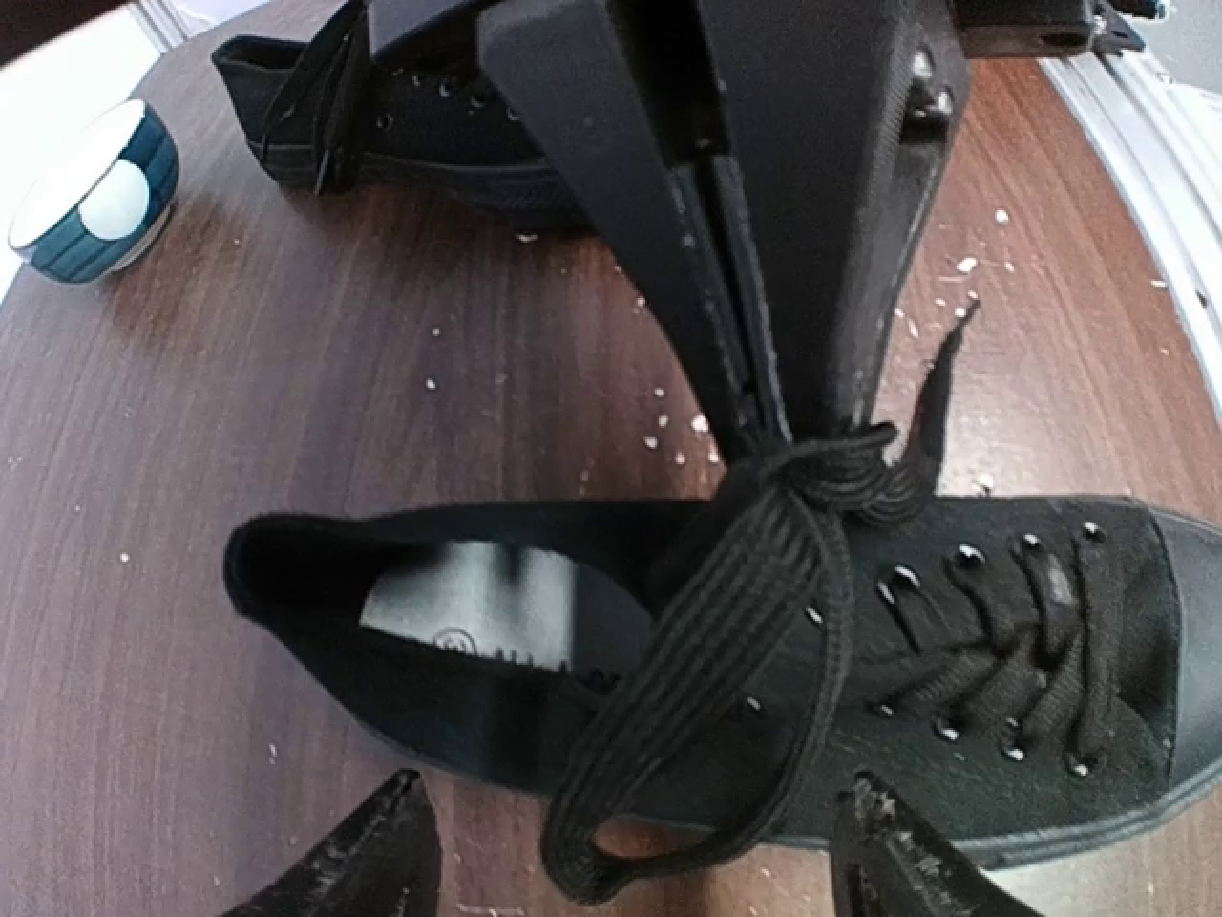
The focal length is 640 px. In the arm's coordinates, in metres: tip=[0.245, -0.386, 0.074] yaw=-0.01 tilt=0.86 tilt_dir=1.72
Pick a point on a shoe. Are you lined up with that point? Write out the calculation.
Shoe: at (333, 123)
Where the gripper would land if lowered vertically: (659, 799)
Offset right in the image ≈ -0.117 m
Offset up in the image ≈ 0.214 m
Image right, in the arm's axes = (cos(yaw), sin(yaw)) = (cos(-0.01), sin(-0.01)) = (1.000, -0.010)
Image up, in the arm's axes = (-sin(yaw), cos(yaw)) = (0.010, 1.000)
Move = offset right · image right + offset up · image up = -0.117 · (1.000, -0.010) + 0.214 · (0.010, 1.000) = (-0.115, 0.215) m
New position = tip + move = (0.245, -0.386) + (-0.115, 0.215) = (0.130, -0.171) m
Length of the move = √((-0.115)² + 0.215²) = 0.244 m
Lined up (within 0.02 m)? 0.244 ≥ 0.02, so no
